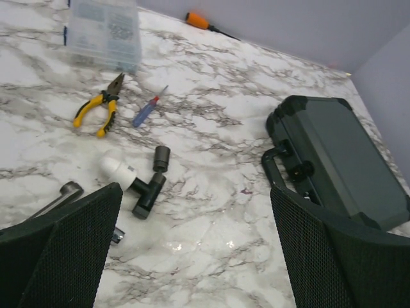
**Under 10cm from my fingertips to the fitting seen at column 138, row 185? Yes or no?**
No

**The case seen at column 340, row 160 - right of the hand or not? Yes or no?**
Yes

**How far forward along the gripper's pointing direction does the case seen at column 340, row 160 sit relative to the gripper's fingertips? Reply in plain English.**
The forward offset of the case seen at column 340, row 160 from the gripper's fingertips along the gripper's axis is 0.232m.

